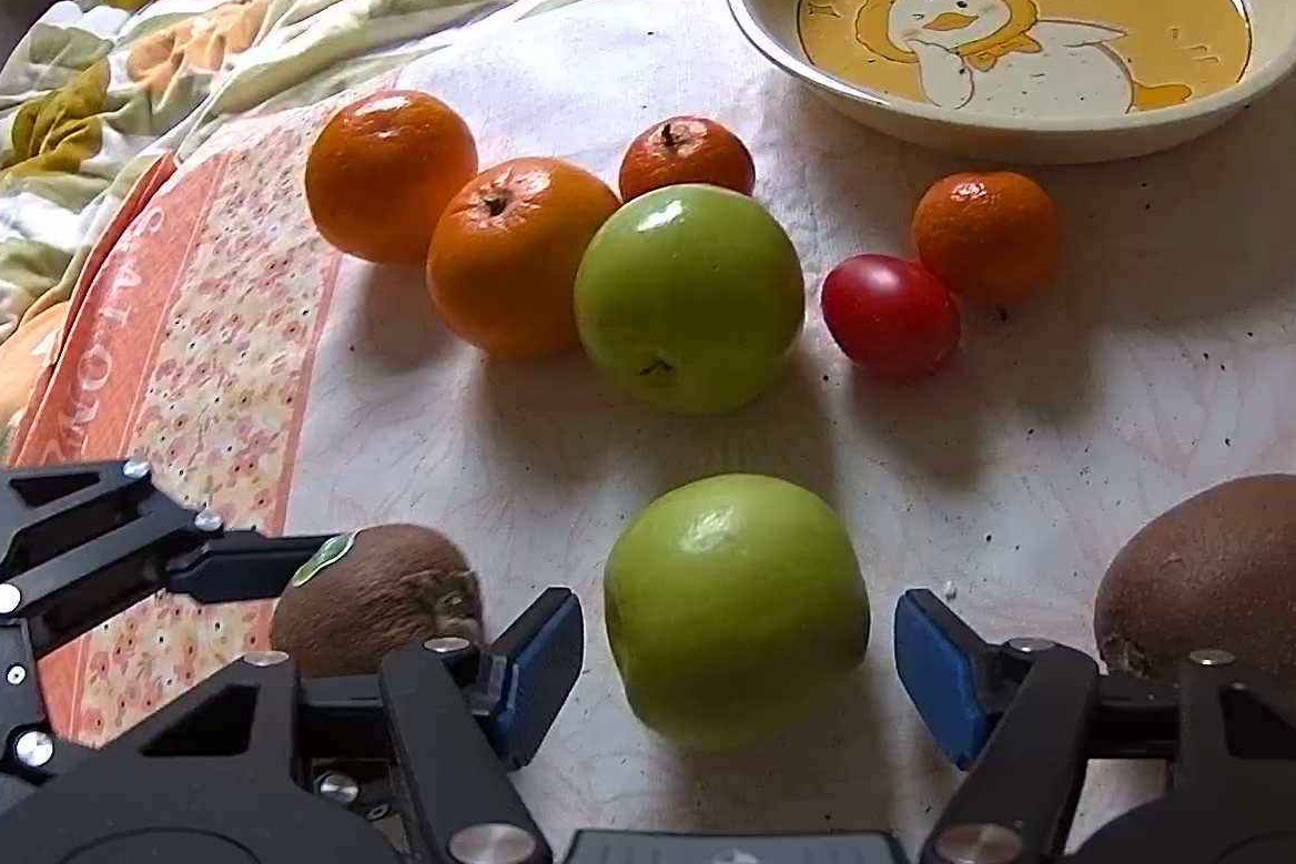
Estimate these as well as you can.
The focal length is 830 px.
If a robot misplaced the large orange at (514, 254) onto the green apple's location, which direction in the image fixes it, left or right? left
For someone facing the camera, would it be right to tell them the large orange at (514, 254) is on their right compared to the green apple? yes
